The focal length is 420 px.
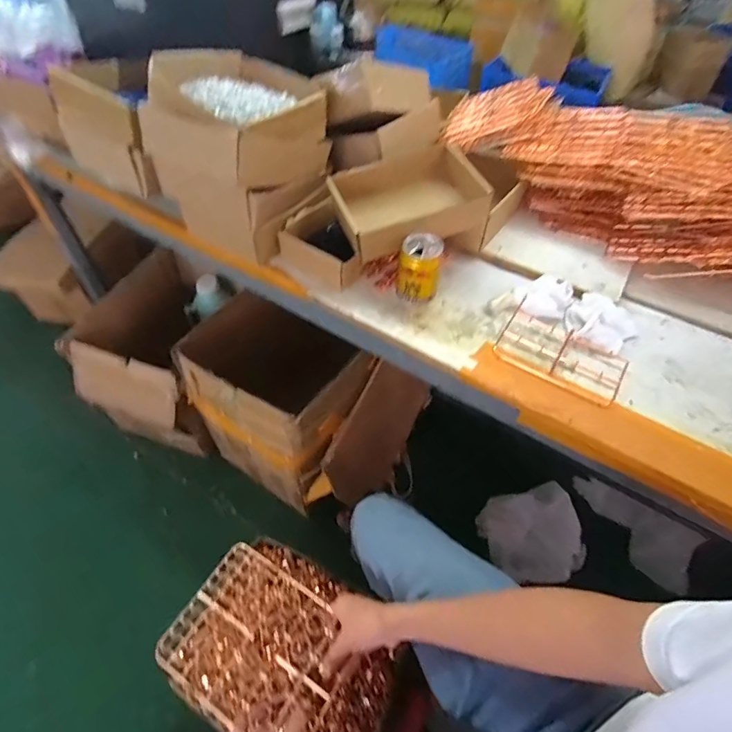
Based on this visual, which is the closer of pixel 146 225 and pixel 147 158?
pixel 147 158

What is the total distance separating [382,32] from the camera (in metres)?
2.272

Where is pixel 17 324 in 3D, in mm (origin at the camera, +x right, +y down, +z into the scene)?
(-1362, -164, 1628)

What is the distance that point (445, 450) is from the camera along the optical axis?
1.189 metres

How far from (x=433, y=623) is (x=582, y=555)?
0.664m

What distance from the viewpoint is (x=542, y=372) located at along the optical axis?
1.865 ft

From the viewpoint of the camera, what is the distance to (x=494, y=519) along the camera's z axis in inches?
40.86

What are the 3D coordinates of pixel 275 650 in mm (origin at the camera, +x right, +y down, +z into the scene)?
(-118, 373, 546)

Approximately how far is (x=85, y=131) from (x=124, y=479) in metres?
0.843

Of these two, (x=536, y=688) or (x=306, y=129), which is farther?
(x=306, y=129)

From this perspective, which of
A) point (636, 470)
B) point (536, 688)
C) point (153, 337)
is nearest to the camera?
point (536, 688)

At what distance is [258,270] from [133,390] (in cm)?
51.4

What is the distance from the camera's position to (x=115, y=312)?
1196mm

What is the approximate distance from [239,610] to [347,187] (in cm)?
65.9

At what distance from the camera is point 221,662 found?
1.760 feet

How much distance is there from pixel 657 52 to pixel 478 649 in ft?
8.143

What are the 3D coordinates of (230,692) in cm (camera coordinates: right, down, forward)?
(-16.9, 40.5, 51.7)

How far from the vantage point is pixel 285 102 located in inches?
26.65

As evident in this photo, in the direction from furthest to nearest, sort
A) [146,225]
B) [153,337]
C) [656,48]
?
[656,48] → [153,337] → [146,225]

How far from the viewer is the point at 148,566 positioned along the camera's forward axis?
105.4 centimetres

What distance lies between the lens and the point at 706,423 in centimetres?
52.5

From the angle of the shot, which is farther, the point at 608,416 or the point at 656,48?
the point at 656,48

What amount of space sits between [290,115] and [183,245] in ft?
1.098
